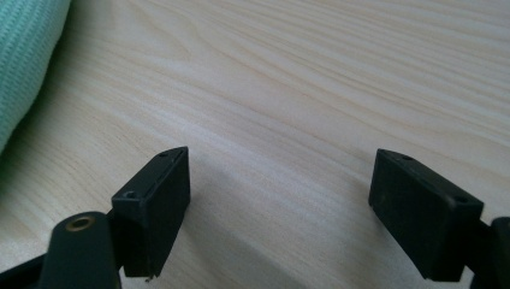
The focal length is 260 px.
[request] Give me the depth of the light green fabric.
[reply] around 119 millimetres
